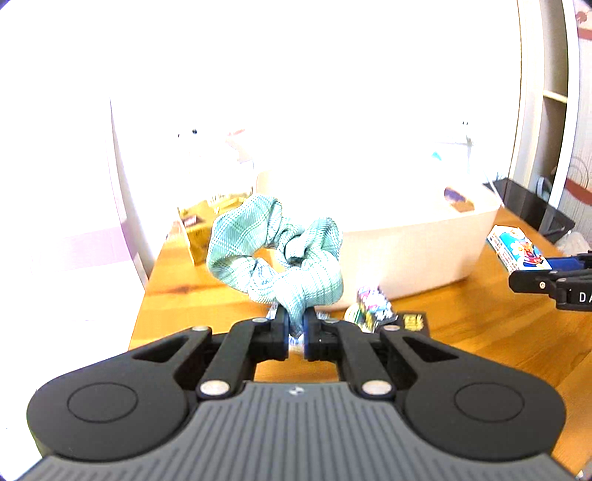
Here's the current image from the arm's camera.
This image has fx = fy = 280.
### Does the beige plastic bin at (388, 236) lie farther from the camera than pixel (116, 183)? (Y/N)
N.

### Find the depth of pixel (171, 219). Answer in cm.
65.2 cm.

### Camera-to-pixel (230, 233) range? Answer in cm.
13.8 cm.

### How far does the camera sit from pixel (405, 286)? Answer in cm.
30.3 cm.

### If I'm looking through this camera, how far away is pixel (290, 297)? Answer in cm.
13.4 cm.

